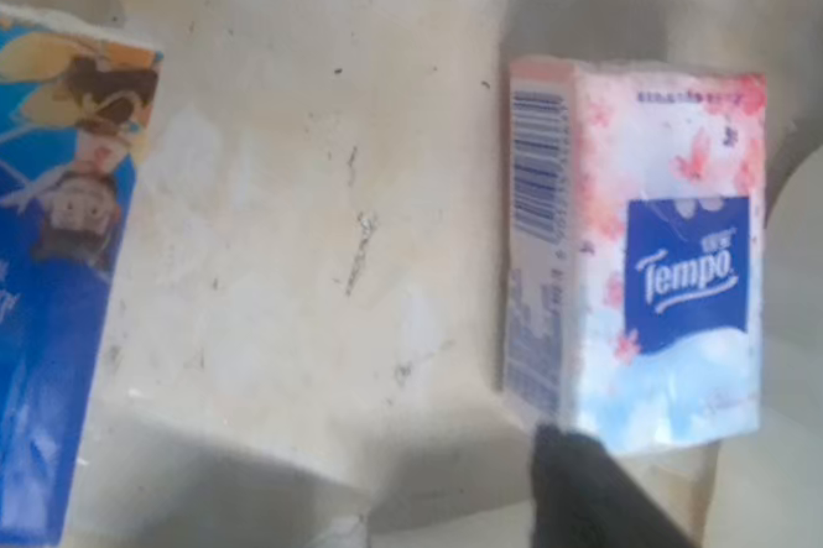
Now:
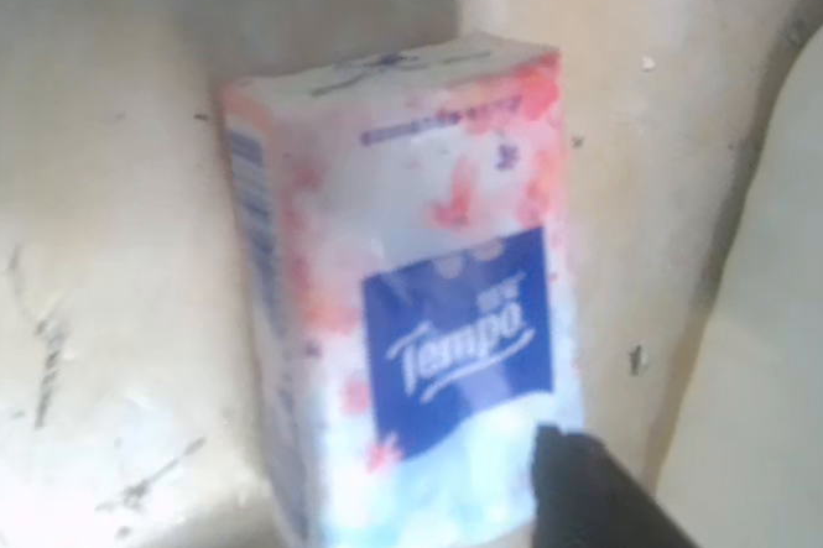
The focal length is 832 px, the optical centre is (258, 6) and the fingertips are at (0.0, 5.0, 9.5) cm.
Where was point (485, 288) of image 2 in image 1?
[708, 234]
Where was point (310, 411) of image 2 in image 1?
[578, 297]
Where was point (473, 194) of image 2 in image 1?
[706, 158]
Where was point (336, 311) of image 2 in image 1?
[609, 221]
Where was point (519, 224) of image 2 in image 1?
[734, 190]
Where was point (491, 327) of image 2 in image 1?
[709, 265]
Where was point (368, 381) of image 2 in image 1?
[623, 283]
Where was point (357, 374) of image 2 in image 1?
[616, 274]
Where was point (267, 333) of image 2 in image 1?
[536, 246]
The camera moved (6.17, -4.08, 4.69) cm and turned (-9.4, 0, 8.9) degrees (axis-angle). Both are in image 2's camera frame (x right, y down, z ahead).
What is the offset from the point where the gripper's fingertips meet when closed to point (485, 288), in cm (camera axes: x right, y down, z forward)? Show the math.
In image 1: (708, 234)
Lens distortion: small
With the camera's turn undone = (708, 234) rotated by (9.4, 0, -8.9) degrees = (716, 23)
Parallax in y = 23 - 288 = -265 px
Pixels from centre = 23 - 6 = 17 px
Depth = (focal length * move down - pixels from centre * move ahead) / parallax = (832 * (-4.08) - 17 * 4.69) / (-265) = (-3394.56 - 79.73) / (-265) = -3474.29 / (-265) = 13.1 cm
Right of the camera ≈ 3.6 cm
Down from the camera ≈ 4.2 cm
Offset = (right, down, depth) - fingertips = (3.6, 4.2, 13.1) - (0.0, 5.0, 9.5) = (3.6, -0.8, 3.6) cm
Would closing now pinch that exact spot? no
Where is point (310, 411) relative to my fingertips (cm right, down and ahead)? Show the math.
In image 1: (578, 297)
Lens distortion: small
With the camera's turn undone = (578, 297) rotated by (9.4, 0, -8.9) degrees = (595, 101)
Parallax in y = 101 - 411 = -310 px
Pixels from centre = 101 - 6 = 95 px
Depth = (focal length * move down - pixels from centre * move ahead) / parallax = (832 * (-4.08) - 95 * 4.69) / (-310) = (-3394.56 - 445.55) / (-310) = -3840.11 / (-310) = 12.4 cm
Right of the camera ≈ 0.8 cm
Down from the camera ≈ 5.7 cm
Offset = (right, down, depth) - fingertips = (0.8, 5.7, 12.4) - (0.0, 5.0, 9.5) = (0.8, 0.7, 2.9) cm
Would closing now pinch that exact spot? no
